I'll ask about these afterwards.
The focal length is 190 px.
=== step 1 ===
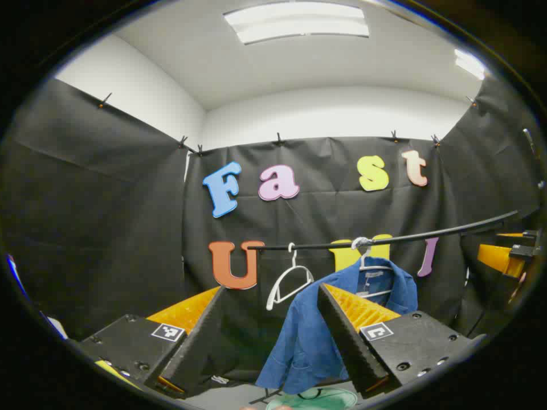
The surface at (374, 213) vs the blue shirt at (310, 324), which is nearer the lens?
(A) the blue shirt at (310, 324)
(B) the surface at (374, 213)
A
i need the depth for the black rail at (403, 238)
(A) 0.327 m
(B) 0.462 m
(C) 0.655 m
A
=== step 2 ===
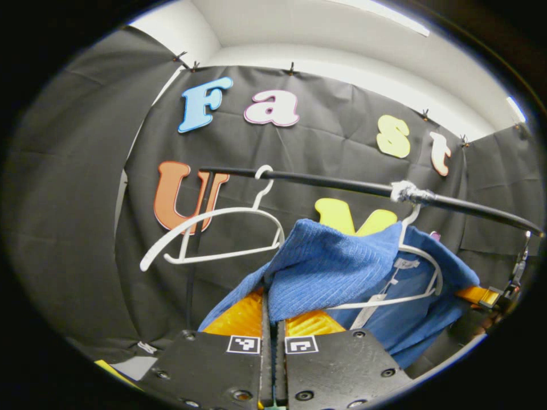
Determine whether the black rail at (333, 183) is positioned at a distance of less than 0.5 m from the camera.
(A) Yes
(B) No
A
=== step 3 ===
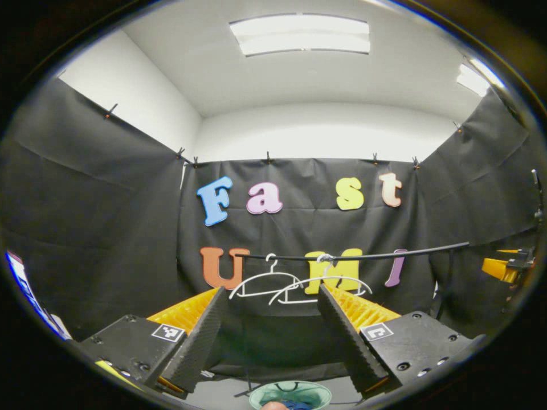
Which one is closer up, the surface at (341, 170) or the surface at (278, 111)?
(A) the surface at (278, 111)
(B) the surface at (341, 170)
B
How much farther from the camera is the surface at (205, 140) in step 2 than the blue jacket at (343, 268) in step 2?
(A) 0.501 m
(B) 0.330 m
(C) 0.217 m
A
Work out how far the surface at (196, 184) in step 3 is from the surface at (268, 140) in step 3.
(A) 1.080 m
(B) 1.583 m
A
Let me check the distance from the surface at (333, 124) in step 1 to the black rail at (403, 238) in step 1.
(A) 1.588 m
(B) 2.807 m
A
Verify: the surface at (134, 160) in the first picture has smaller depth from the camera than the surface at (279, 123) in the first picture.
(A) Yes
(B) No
A
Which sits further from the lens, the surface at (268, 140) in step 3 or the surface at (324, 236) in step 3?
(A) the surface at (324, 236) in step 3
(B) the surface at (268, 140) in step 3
B
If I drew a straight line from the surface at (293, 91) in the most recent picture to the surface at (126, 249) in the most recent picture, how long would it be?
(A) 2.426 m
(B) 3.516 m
A
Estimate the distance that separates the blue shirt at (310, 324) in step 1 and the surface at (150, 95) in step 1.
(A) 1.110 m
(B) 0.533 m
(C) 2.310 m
C
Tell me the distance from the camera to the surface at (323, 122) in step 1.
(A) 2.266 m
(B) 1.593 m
B
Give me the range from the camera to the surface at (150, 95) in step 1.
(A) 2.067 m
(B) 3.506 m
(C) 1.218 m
C
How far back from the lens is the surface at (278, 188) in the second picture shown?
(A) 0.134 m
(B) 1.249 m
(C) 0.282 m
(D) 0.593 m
D
